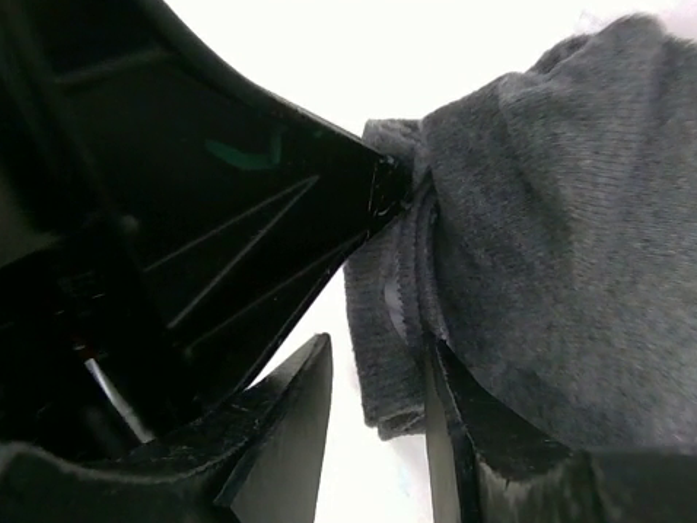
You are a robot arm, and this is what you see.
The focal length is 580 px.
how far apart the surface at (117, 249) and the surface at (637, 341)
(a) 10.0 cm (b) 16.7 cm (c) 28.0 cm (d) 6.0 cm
(a) 10.0 cm
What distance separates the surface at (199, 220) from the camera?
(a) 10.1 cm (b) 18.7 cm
(a) 10.1 cm
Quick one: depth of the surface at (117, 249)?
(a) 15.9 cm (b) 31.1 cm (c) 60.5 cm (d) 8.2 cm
(d) 8.2 cm
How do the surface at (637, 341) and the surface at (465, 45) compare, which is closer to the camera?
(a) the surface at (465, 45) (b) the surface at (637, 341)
(b) the surface at (637, 341)
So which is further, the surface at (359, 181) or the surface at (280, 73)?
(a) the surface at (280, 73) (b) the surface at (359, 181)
(a) the surface at (280, 73)
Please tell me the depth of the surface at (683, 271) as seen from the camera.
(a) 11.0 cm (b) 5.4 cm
(a) 11.0 cm
